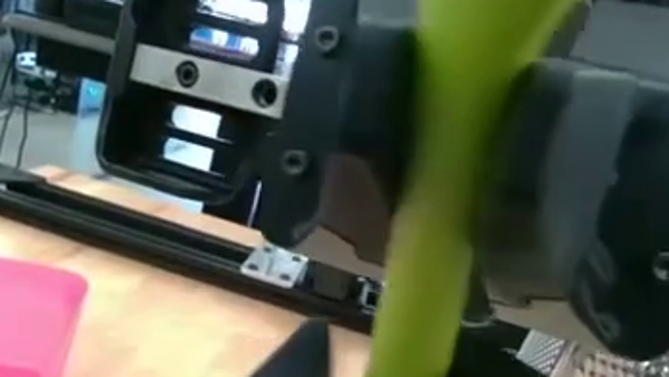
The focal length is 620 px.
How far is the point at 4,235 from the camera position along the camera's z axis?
1.774ft

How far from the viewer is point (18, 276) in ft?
1.186

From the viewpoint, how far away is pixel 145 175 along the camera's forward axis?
0.157 m

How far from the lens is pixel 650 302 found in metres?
0.108

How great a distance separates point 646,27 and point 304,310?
1.566 ft

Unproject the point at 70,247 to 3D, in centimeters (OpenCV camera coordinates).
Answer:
(-24.1, 5.4, 55.4)

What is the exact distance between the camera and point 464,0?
6.8 centimetres

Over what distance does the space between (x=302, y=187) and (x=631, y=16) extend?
2.59 inches

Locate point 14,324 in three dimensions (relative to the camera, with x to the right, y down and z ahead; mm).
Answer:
(-194, 82, 363)

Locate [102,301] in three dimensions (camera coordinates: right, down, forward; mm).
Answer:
(-184, 89, 482)

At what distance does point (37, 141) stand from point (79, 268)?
11.361ft

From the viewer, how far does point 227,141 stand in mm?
156

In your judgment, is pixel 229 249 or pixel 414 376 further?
pixel 229 249

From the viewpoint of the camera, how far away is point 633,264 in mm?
109

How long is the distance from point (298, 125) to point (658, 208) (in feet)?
0.218

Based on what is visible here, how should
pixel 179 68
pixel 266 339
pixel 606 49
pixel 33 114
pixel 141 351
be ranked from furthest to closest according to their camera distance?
pixel 33 114 → pixel 266 339 → pixel 141 351 → pixel 179 68 → pixel 606 49

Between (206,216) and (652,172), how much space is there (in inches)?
25.28

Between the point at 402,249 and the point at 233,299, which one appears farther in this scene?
the point at 233,299

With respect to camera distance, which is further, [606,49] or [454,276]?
[606,49]

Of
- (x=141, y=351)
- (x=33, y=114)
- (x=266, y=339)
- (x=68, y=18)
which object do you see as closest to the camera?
(x=141, y=351)

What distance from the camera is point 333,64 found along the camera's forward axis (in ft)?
0.401

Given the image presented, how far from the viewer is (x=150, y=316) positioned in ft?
1.571

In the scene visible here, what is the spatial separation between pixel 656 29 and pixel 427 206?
0.062 meters
